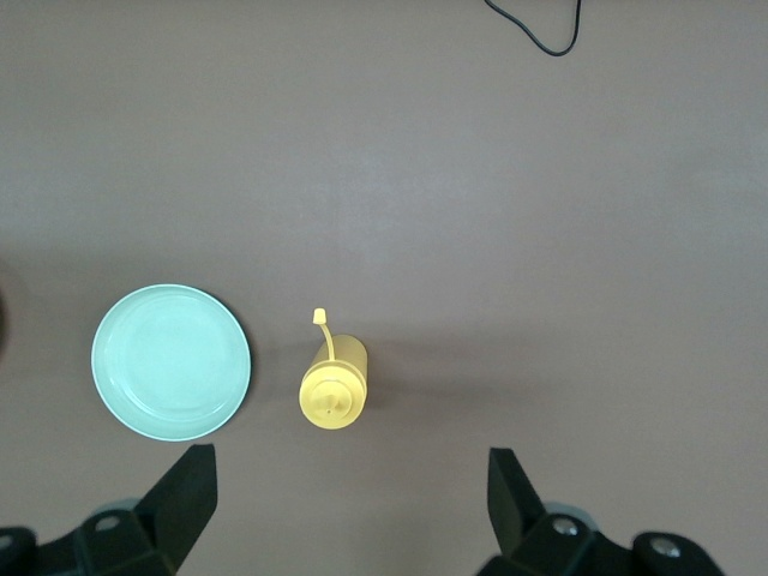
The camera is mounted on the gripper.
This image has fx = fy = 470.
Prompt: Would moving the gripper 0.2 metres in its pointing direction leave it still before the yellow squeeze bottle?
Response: yes

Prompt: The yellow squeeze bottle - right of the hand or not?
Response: no

